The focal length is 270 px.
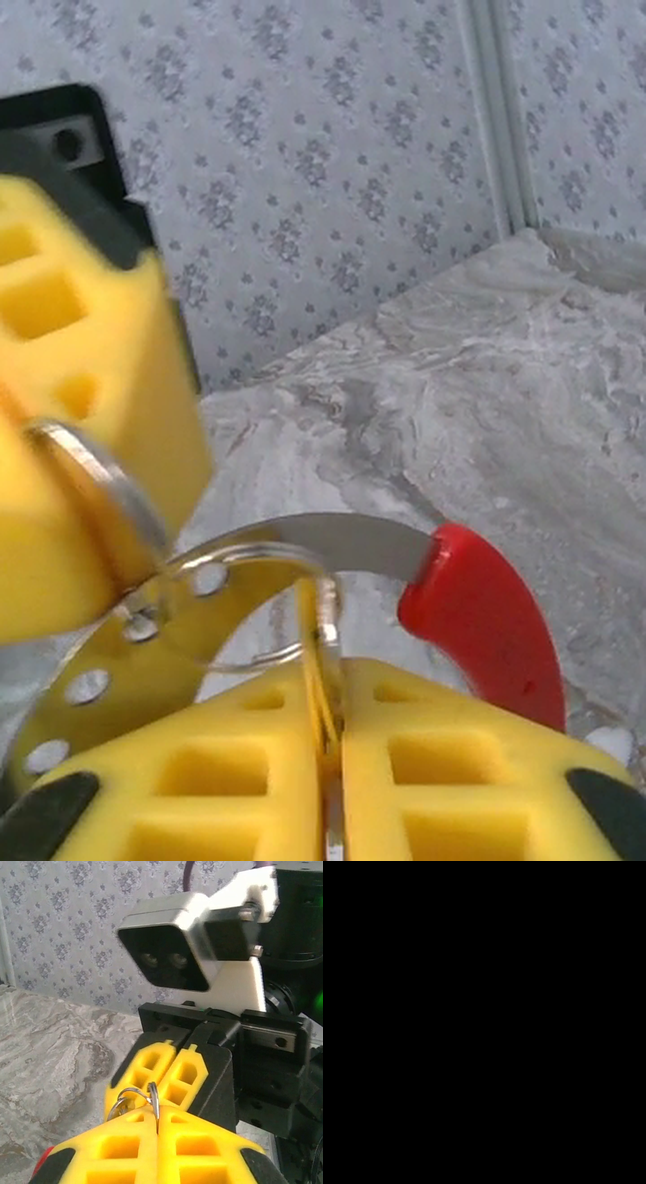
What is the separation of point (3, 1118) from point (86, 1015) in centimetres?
30.6

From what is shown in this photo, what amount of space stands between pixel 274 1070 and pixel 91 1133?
4.04 inches

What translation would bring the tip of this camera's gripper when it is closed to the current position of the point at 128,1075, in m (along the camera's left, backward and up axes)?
(0.015, -0.043, 0.008)

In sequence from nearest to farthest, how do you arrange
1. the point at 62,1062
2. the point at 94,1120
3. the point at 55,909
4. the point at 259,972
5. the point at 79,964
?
the point at 259,972, the point at 94,1120, the point at 62,1062, the point at 55,909, the point at 79,964

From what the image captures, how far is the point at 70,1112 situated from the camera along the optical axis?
1.331 ft

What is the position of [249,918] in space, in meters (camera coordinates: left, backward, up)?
(-0.035, -0.105, 0.041)

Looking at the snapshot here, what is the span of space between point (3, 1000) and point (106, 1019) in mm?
269

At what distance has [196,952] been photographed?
113 mm

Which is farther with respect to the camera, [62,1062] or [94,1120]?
[62,1062]

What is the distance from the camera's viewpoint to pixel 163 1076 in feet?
0.418

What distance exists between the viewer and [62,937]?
2.272 feet

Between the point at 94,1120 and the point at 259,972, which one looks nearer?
the point at 259,972

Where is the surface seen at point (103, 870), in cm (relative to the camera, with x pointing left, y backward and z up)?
(13.2, -59.1, 34.4)

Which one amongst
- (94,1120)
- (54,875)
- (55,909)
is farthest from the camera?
(55,909)

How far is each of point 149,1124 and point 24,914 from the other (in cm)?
76.8

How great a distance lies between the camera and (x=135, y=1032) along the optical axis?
608 mm

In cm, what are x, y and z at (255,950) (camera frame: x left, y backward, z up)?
(-4.1, -11.6, 3.2)

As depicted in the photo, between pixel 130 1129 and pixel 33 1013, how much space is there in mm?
622

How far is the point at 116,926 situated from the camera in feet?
2.129

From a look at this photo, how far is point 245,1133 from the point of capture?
421 mm

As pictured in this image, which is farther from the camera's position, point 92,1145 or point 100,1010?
point 100,1010

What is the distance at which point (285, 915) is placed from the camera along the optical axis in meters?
0.162

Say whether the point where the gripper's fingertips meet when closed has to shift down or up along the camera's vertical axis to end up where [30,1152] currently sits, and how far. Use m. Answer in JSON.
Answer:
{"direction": "down", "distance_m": 0.139}

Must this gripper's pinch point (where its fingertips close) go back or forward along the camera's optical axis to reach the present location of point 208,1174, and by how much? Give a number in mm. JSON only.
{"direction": "back", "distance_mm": 33}

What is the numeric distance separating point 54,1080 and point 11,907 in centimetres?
50.4

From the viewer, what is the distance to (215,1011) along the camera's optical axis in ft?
0.518

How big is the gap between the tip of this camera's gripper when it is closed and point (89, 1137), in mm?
30
